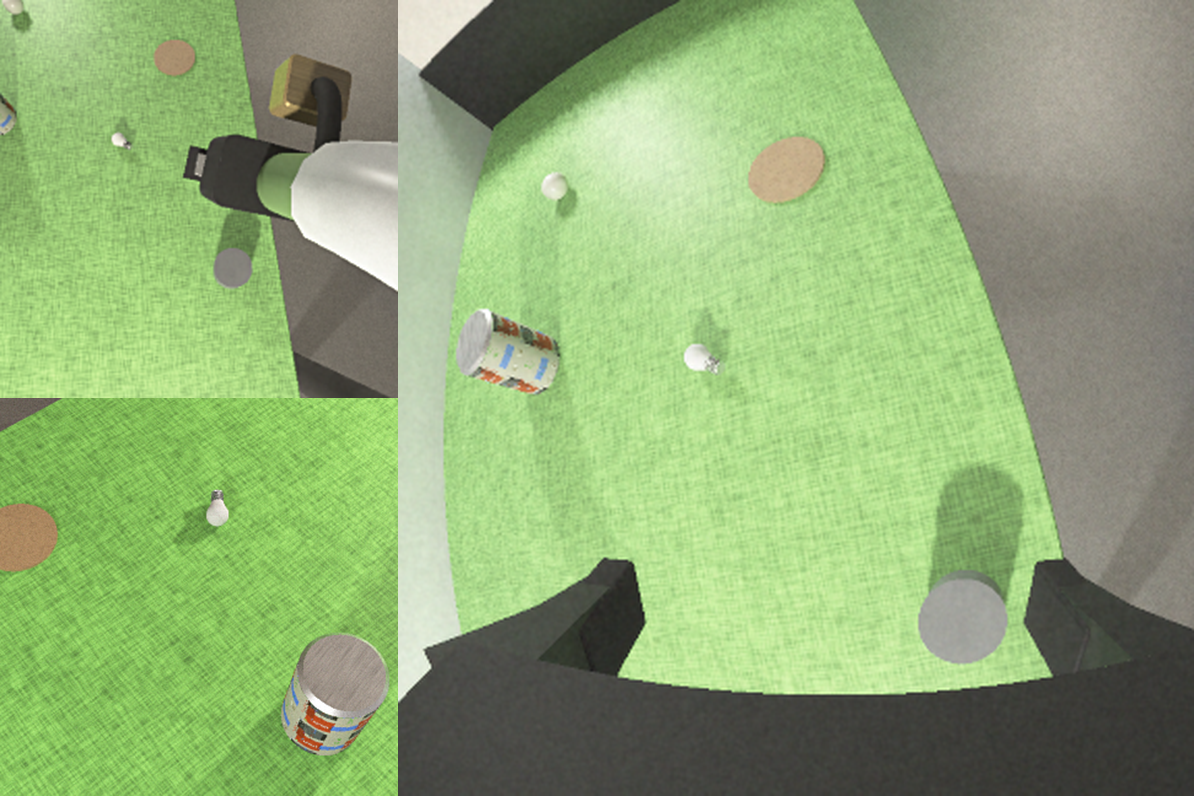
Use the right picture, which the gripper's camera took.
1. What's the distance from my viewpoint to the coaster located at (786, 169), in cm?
46.5 centimetres
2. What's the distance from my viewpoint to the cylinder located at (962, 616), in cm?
28.7 centimetres
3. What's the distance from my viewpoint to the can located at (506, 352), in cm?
45.7 centimetres
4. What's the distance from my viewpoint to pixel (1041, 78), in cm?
116.5 centimetres
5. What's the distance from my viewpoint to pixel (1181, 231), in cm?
93.9 centimetres
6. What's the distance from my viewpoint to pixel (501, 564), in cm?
51.7 centimetres
